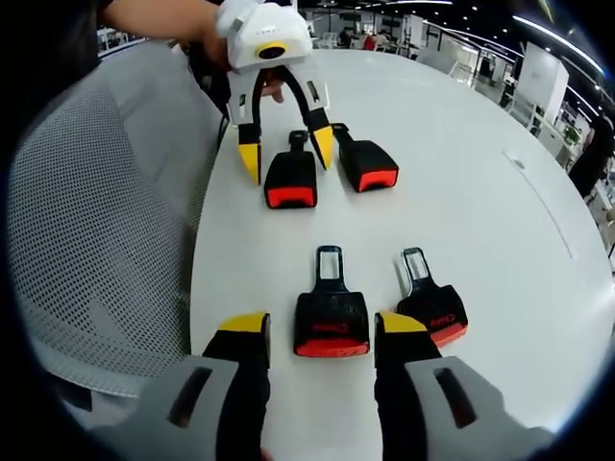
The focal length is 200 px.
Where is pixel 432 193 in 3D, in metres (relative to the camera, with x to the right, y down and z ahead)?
(0.147, -0.046, 0.220)

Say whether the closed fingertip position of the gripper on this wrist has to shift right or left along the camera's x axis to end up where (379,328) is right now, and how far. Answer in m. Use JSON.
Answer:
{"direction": "right", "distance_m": 0.027}

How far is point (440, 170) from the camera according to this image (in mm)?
249

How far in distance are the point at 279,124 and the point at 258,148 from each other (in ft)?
0.51

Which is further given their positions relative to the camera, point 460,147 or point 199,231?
point 460,147

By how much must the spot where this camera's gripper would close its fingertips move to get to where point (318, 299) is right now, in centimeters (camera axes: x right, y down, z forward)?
(-0.1, -1.3, 1.2)

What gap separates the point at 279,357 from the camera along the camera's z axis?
0.411ft

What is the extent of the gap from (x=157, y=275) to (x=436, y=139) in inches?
18.07

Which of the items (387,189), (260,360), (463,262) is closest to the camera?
(260,360)

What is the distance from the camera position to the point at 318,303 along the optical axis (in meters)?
0.14

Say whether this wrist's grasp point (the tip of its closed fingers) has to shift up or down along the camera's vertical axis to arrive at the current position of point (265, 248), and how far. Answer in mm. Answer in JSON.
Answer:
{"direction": "up", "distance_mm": 46}

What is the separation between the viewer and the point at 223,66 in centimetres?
14.5

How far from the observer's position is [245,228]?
0.19 meters

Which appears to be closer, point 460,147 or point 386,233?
point 386,233

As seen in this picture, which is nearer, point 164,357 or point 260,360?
point 260,360

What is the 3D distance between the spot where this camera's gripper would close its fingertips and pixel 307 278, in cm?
4.5

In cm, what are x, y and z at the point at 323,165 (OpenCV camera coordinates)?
(1.1, -7.6, 23.0)

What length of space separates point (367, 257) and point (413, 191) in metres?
0.11

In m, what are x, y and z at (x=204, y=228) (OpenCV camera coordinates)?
(-0.116, -0.002, 0.193)

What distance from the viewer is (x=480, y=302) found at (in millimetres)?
140

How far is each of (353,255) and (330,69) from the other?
66.4 centimetres

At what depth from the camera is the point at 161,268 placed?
0.508 feet

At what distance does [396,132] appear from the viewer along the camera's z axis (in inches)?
11.97

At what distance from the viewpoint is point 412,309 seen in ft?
0.42

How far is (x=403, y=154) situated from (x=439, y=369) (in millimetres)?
285

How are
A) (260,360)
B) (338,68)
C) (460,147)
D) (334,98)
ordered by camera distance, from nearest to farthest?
1. (260,360)
2. (460,147)
3. (334,98)
4. (338,68)

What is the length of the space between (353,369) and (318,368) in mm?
25
